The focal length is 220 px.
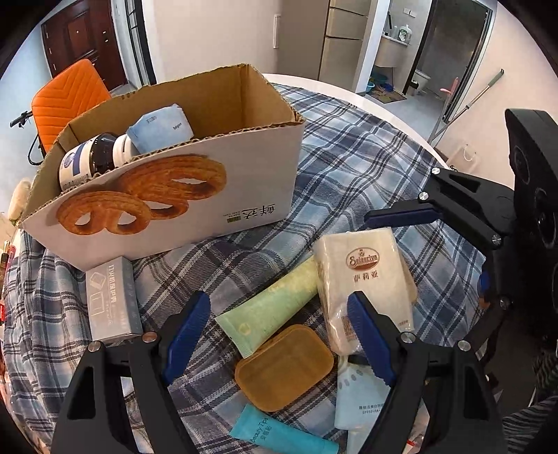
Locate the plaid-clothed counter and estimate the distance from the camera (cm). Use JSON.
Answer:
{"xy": [366, 168], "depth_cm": 22.7}

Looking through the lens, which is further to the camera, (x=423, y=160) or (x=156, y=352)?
(x=423, y=160)

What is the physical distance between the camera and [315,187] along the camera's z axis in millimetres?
201

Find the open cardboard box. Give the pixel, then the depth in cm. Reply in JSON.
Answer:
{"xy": [195, 210], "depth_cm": 13.4}

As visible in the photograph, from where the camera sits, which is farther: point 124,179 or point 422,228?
point 422,228

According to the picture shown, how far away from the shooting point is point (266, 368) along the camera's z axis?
114mm

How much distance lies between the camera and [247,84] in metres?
0.16

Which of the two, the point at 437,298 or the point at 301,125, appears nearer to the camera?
the point at 301,125

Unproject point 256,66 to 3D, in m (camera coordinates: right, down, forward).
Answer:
(-0.185, -1.387, 1.341)

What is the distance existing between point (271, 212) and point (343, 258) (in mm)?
70

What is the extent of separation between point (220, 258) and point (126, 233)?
0.238 feet

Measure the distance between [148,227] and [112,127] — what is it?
0.454 ft

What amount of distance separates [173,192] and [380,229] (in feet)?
0.44

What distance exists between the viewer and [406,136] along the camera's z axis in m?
0.27

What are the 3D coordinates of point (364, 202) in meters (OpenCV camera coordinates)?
(0.078, -0.031, 0.184)

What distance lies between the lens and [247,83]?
0.17 metres

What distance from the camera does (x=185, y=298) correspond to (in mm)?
143

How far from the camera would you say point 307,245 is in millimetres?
164

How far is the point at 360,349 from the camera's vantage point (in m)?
0.10
